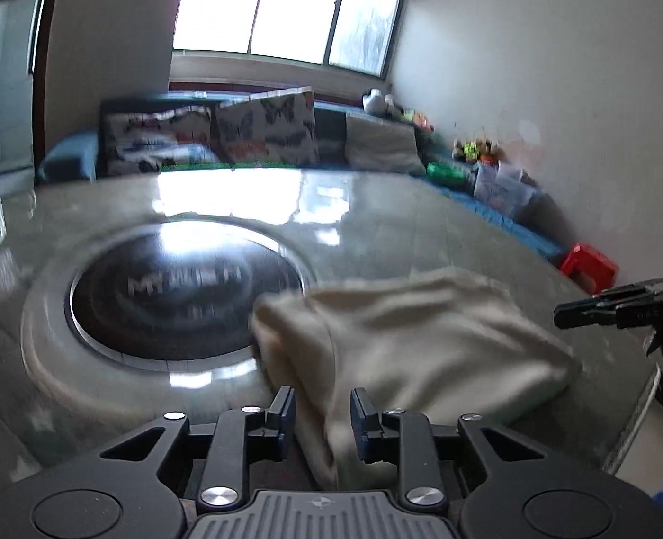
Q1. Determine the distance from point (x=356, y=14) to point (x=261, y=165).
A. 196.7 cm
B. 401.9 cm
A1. A. 196.7 cm

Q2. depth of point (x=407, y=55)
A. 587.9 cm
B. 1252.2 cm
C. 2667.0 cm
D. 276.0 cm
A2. D. 276.0 cm

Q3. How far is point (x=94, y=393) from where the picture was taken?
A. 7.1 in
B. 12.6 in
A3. A. 7.1 in

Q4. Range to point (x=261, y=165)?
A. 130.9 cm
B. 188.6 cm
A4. B. 188.6 cm

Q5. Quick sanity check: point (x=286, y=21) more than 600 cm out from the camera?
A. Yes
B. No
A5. B. No

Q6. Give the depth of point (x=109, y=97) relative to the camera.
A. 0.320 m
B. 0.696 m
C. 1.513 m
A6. C. 1.513 m

